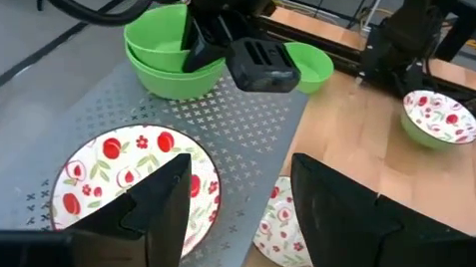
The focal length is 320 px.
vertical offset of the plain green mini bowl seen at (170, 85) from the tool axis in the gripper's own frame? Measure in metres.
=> It's 0.033 metres down.
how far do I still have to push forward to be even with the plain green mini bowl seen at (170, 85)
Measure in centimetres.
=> 23.1 centimetres along the approach axis.
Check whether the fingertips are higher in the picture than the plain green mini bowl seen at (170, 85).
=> No.
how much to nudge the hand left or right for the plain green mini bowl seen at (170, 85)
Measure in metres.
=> Estimate: 0.057 metres to the left.
